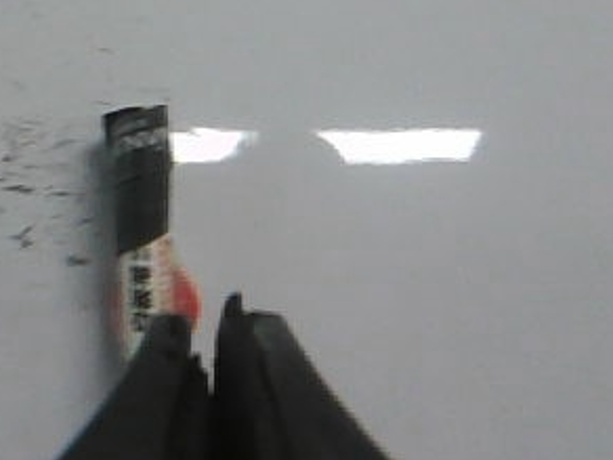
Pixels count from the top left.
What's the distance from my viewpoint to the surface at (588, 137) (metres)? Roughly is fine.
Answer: About 0.38 metres.
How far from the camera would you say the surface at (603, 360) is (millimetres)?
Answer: About 377 millimetres.
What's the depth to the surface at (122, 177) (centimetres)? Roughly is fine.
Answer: About 32 centimetres.
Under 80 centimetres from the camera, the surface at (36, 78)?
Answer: Yes.
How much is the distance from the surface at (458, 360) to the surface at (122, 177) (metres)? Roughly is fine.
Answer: About 0.14 metres.
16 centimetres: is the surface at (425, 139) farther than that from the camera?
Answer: Yes.
